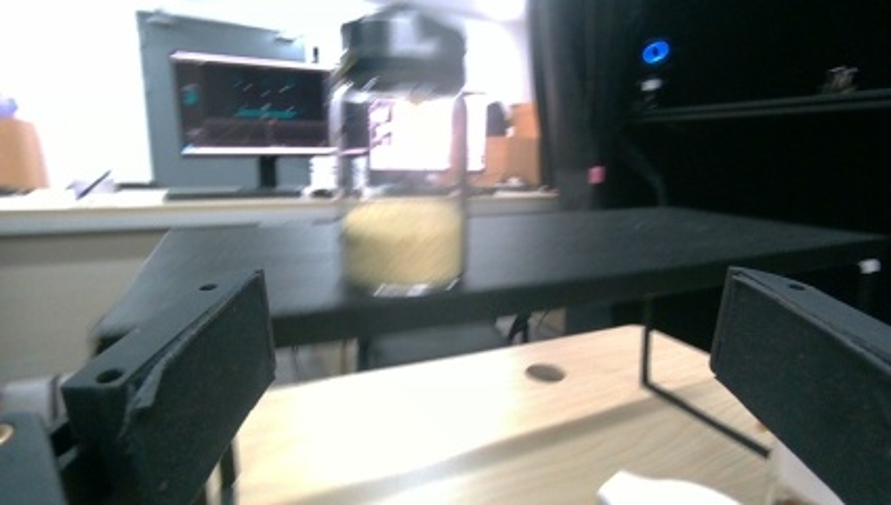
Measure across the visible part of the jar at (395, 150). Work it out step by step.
Physical size ≈ 5.2 cm
Opposite edges: (338, 153), (466, 148)
Size in pixels = √((466 − 338)² + (153 − 148)²) = 128 px
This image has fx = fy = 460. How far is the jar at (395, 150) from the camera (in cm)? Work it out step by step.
Depth = focal length × physical size ÷ size in pixels = 460 × 5.2 ÷ 128 = 18.7 cm
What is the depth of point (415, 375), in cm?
57.2
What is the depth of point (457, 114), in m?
0.184
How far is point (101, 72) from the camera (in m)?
3.592
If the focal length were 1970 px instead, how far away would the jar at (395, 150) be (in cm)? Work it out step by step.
Depth = focal length × physical size ÷ size in pixels = 1970 × 5.2 ÷ 128 = 80.0 cm
